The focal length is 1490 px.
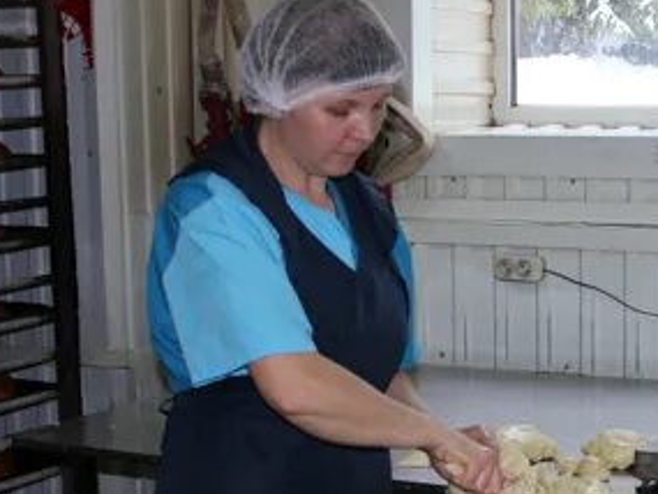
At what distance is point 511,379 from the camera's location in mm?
3739

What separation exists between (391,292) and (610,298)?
119 cm

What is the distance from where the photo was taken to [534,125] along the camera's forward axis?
4103mm

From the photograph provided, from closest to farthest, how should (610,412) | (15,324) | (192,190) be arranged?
(192,190), (610,412), (15,324)

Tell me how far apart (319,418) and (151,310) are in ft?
1.43

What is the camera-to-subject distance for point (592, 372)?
3711mm

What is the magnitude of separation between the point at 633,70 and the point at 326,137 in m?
1.72

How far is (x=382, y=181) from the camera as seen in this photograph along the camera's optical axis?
382cm

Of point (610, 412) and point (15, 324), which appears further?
point (15, 324)

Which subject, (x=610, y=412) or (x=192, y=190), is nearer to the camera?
(x=192, y=190)

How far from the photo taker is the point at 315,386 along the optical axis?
2291mm

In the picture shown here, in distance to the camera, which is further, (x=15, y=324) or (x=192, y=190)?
(x=15, y=324)

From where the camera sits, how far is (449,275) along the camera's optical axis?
392 cm

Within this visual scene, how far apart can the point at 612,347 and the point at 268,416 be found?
147cm

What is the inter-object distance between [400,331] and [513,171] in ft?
4.17

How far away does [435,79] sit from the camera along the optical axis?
4.02 metres

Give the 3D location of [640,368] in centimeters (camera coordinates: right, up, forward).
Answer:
(77, -30, 364)

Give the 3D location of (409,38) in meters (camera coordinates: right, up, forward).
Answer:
(0.21, 0.54, 3.89)

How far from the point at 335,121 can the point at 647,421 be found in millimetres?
1139

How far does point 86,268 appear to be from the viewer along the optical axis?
433 centimetres

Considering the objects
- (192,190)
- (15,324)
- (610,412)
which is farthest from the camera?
(15,324)

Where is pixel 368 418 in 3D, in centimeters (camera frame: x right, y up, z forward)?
(6, -27, 232)

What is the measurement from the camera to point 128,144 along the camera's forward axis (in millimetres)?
4195
